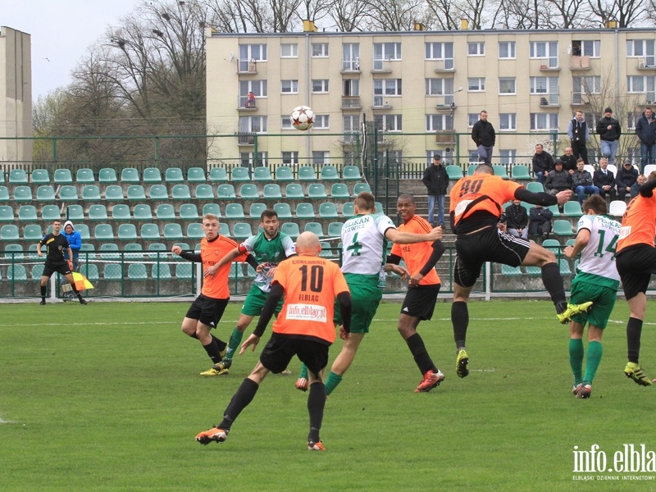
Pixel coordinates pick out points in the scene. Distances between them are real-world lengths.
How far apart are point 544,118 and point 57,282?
57061 mm

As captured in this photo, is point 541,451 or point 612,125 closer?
point 541,451

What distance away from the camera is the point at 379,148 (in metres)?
32.6

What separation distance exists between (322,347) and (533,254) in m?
3.42

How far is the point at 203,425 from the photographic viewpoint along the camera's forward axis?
8.97 metres

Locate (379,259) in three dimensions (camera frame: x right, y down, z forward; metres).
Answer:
(0.52, 0.14, 10.57)

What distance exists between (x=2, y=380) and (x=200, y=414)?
3.58m

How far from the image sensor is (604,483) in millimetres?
6666

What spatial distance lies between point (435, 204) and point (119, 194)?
9438mm

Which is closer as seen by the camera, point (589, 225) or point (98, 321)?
point (589, 225)

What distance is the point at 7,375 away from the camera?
12.4 m

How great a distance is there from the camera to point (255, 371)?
8003 mm

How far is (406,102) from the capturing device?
77.0m

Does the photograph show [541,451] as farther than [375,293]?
No

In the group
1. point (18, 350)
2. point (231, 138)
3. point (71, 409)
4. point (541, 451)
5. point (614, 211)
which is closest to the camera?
point (541, 451)

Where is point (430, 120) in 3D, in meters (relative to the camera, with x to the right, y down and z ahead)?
(7.64, -9.28, 76.90)

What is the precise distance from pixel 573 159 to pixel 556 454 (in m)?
22.1

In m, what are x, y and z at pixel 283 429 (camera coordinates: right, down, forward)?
(-0.38, 1.56, 8.81)

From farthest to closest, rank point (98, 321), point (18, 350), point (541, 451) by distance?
1. point (98, 321)
2. point (18, 350)
3. point (541, 451)

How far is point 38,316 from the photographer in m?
21.4

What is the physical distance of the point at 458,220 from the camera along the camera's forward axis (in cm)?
1063

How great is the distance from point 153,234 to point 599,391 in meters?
20.2

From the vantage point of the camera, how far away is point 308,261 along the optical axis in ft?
26.4
